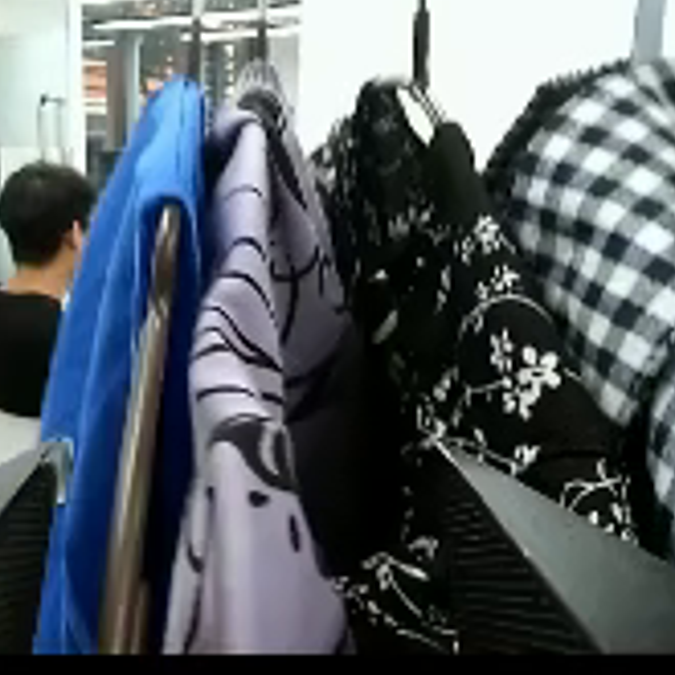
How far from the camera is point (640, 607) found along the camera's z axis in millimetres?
98

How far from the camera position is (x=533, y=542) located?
4.50 inches

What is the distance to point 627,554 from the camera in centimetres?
11.1

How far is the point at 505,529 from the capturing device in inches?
4.71

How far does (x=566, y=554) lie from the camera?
11.0cm

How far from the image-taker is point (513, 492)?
0.130 meters

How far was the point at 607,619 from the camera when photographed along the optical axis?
0.097 m

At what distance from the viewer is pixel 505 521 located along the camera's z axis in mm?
121
